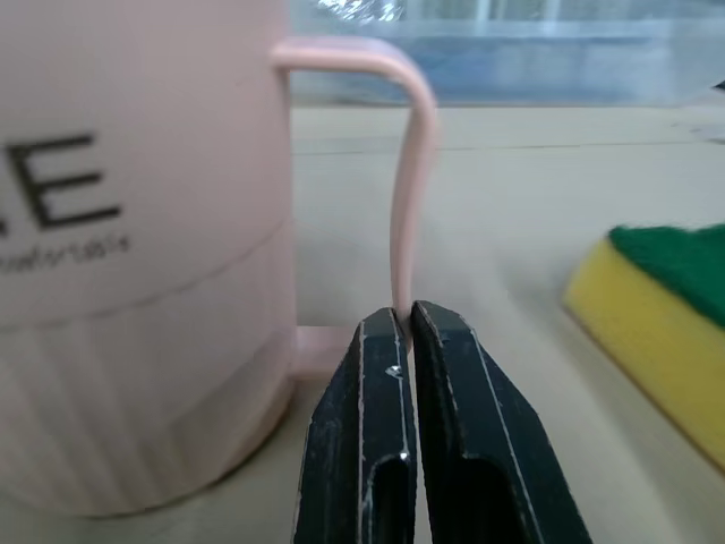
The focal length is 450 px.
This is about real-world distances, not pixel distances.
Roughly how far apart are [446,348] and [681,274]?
0.084m

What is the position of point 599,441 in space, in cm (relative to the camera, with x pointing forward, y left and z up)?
(11.2, -6.2, -4.3)

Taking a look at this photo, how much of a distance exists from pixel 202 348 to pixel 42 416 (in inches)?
1.07

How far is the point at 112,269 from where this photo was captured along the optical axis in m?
0.064

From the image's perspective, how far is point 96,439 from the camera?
78mm

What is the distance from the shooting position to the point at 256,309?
85mm

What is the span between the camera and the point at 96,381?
0.071 meters

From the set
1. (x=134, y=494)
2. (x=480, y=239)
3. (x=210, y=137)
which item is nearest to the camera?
(x=210, y=137)

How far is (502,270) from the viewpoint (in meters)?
0.168

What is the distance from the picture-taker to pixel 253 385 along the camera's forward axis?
0.311ft

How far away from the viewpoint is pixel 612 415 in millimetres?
119

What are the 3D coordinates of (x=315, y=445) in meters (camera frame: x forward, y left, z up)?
(0.061, 0.006, -0.024)

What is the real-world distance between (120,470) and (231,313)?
39 millimetres

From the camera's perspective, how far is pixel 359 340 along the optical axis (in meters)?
0.077

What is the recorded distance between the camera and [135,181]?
0.060 m

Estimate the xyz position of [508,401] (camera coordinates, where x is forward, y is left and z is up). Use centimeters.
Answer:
(6.5, -2.2, -1.9)

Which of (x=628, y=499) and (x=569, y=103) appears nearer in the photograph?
(x=628, y=499)

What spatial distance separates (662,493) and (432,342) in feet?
0.243

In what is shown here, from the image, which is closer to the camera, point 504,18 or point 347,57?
point 347,57

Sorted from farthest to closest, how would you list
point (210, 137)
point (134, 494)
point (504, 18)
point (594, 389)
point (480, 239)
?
point (504, 18) > point (480, 239) > point (594, 389) > point (134, 494) > point (210, 137)

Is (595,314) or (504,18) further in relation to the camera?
(504,18)

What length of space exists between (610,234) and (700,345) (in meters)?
0.042

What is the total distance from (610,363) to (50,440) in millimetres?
142
